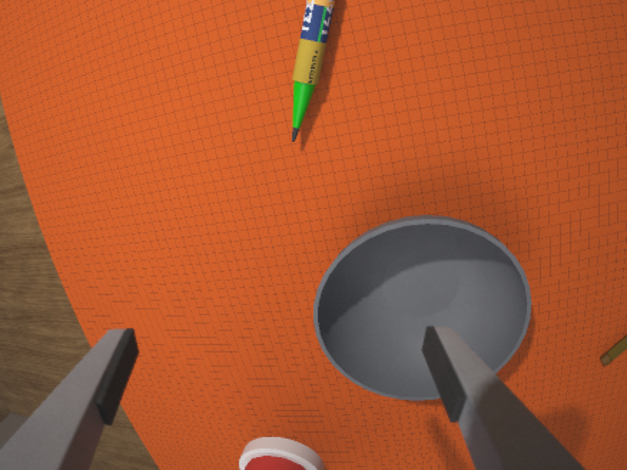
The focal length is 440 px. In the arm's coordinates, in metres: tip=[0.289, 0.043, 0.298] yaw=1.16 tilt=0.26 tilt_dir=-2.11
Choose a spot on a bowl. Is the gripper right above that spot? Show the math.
Bowl: at (414, 295)
Going straight down, the gripper lands at: (360, 143)
Gap right in the picture ~ 0.047 m
Gap up in the picture ~ -0.113 m
Picture right, in the arm's axes = (cos(yaw), sin(yaw)) = (cos(1.16), sin(1.16)) = (0.399, 0.917)
Picture up, in the arm's axes = (-sin(yaw), cos(yaw)) = (-0.917, 0.399)
Move = gap right * picture right + gap up * picture up = 0.047 * (0.399, 0.917) + (-0.113) * (-0.917, 0.399) = (0.122, -0.002) m
Target = tip + move = (0.289, 0.043) + (0.122, -0.002) = (0.411, 0.041) m
Distance to move = sqrt(0.122**2 + (-0.002)**2) = 0.122 m
Lined up (within 0.02 m)? 0.122 >= 0.02, so no
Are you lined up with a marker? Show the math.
Marker: at (311, 48)
Going straight down, the gripper lands at: (360, 143)
Gap right in the picture ~ -0.031 m
Gap up in the picture ~ 0.064 m
Picture right, in the arm's axes = (cos(yaw), sin(yaw)) = (cos(1.16), sin(1.16)) = (0.399, 0.917)
Picture up, in the arm's axes = (-sin(yaw), cos(yaw)) = (-0.917, 0.399)
Move = gap right * picture right + gap up * picture up = -0.031 * (0.399, 0.917) + 0.064 * (-0.917, 0.399) = (-0.071, -0.003) m
Target = tip + move = (0.289, 0.043) + (-0.071, -0.003) = (0.218, 0.040) m
Distance to move = sqrt((-0.071)**2 + (-0.003)**2) = 0.071 m
Lined up (within 0.02 m)? 0.071 >= 0.02, so no
